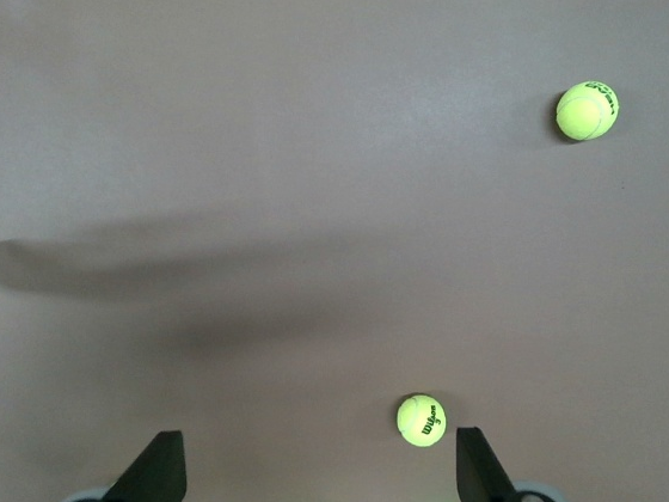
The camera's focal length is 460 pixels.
### What depth does the camera see the point at 403,445 at? No need to be exact.
The distance between the camera and the point at 403,445 comes out to 68 cm.

### Quick sanity check: the point at 271,422 more than 200 cm out from the camera? True or false?
false

### Depth of the point at 452,227 from the viewer? No need to be exact.
The point at 452,227 lies at roughly 61 cm from the camera.

### How far back from the lens is the point at 110,65? No need to be exact.
In this image, the depth of the point at 110,65 is roughly 61 cm.

### Depth reading at the point at 639,441? No need to be exact.
The point at 639,441 is at a depth of 65 cm.

### Tell me how far into the scene the point at 413,176 sits, measured from the camera. No need to be exact.
The distance from the camera to the point at 413,176 is 61 cm.

### camera to the point at 171,190 distance pls
No need to be exact.
From the viewpoint of this photo, the point at 171,190 is 64 cm away.

